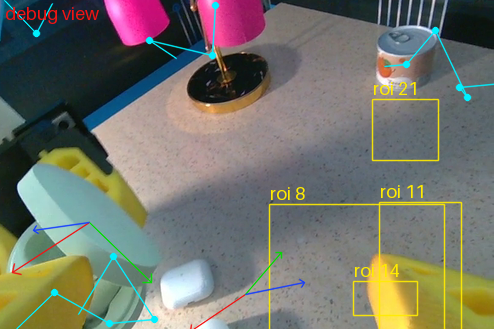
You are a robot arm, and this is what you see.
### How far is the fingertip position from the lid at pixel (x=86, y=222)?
4.5 cm

